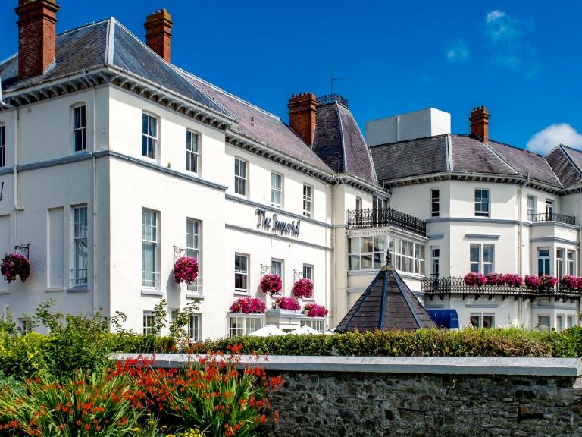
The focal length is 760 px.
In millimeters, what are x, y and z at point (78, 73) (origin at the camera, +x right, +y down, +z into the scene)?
(-6672, -4534, 24063)

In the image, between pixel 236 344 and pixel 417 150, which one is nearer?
pixel 236 344

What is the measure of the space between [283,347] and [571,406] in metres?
7.02

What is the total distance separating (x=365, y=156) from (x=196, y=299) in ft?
68.8

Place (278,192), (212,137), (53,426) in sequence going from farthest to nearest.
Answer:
(278,192) → (212,137) → (53,426)

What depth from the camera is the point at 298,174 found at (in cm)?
3566

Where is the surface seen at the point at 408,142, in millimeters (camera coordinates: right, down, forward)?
(7174, -4637, 46061)

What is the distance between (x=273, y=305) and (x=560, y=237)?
19.5m

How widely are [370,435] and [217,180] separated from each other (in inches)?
714

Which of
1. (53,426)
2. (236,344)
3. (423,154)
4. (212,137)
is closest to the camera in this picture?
(53,426)

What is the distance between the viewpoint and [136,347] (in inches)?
666

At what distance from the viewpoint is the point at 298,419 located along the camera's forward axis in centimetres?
1234

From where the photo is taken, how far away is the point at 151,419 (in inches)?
472

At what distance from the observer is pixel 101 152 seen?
78.8 feet

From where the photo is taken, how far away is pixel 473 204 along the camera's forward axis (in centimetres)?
4247

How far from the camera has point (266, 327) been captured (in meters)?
24.3

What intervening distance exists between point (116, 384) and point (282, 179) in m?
23.0

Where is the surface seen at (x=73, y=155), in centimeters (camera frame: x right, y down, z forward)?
(-697, -201, 2462)

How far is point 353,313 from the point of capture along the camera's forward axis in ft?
58.6

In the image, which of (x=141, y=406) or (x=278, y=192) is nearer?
(x=141, y=406)

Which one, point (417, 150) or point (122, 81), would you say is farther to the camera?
point (417, 150)

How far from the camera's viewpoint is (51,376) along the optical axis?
13.5 meters

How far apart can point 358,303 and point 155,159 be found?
10790mm
